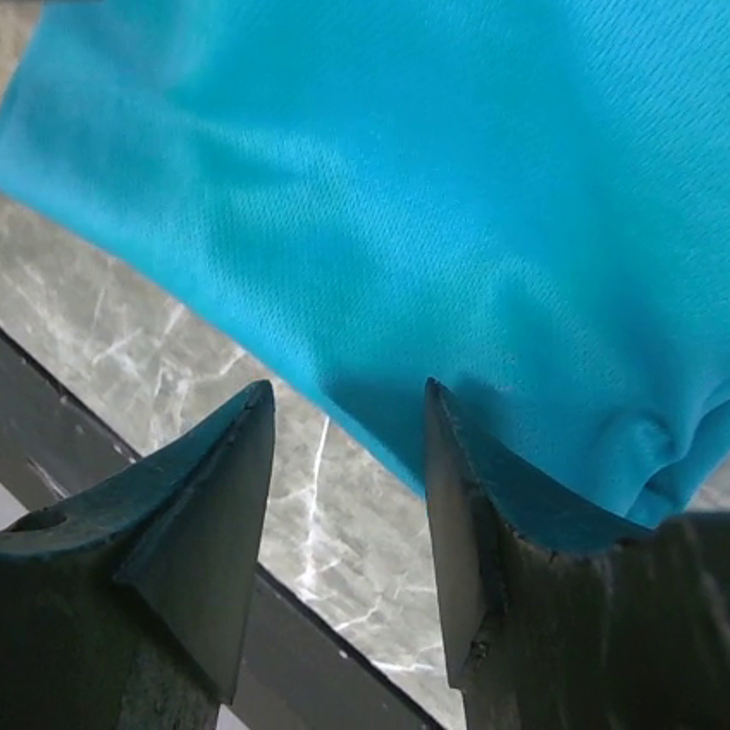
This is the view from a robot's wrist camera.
For the fingertips to be even with the teal cloth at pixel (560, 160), the arm must advance 0.8in.
The side-to-side move that centers the gripper on the teal cloth is 1.6in to the right.
